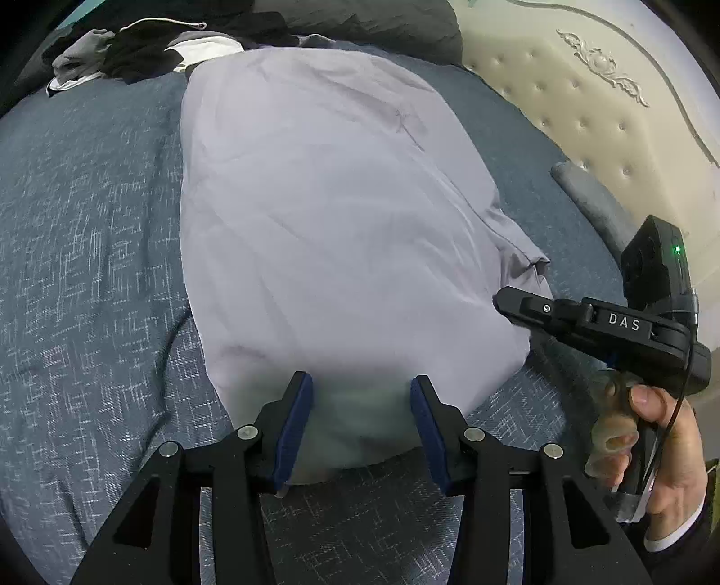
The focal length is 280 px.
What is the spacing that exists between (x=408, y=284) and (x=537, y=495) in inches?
4.70

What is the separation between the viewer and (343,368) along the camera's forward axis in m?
0.13

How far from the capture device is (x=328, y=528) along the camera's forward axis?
0.11 metres

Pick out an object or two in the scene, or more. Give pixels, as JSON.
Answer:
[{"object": "blue bed", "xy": [90, 224]}]

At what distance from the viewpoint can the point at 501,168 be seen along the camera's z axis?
14.41 inches

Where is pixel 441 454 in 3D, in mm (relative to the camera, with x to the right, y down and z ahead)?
(23, 45, 69)

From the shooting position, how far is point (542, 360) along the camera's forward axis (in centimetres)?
19.9

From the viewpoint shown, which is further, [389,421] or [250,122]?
[250,122]

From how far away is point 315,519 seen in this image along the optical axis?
0.11 metres

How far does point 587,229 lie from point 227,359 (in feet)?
1.95

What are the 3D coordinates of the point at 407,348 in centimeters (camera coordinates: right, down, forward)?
(2.3, 2.4, 13.7)

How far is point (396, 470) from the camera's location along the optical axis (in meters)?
0.14

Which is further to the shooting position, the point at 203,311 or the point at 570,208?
the point at 570,208

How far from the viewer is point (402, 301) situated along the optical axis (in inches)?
5.70

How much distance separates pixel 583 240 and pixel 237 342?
51.7cm

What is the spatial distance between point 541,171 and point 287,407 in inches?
24.40

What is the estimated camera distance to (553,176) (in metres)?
0.45
